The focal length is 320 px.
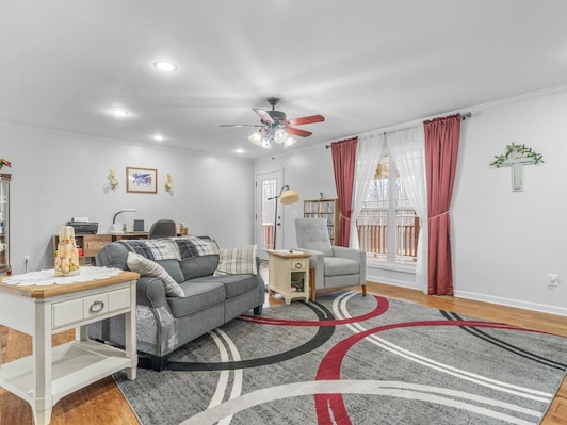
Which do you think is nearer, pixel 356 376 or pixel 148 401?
pixel 148 401

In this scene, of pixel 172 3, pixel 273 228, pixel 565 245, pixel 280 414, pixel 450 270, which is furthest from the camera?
pixel 273 228

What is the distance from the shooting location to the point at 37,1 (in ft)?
6.57

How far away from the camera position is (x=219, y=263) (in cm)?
342

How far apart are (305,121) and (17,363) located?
3039mm

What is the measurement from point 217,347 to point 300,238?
7.67 feet

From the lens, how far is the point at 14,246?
4.63m

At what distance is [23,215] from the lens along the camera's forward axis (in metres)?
4.70

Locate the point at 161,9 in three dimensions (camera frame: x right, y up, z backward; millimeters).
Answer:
(-824, 1370, -2125)

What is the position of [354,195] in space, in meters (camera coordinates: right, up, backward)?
(1.18, 0.29, -5.46)

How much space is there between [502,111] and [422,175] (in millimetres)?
1164

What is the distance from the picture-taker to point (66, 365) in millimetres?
1866

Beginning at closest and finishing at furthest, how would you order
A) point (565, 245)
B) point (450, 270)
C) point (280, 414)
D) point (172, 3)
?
point (280, 414) → point (172, 3) → point (565, 245) → point (450, 270)

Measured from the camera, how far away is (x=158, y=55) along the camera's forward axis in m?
2.74

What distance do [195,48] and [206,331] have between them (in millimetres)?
2352

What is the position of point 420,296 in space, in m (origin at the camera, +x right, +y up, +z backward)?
(1.82, -1.12, -4.39)

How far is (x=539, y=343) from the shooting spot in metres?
2.83

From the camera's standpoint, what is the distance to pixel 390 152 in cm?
507

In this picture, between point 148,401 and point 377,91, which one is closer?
point 148,401

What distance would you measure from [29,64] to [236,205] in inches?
191

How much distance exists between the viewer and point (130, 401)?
1.81 m

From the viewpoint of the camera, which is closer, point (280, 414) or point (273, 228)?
point (280, 414)

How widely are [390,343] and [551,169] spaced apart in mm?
2777
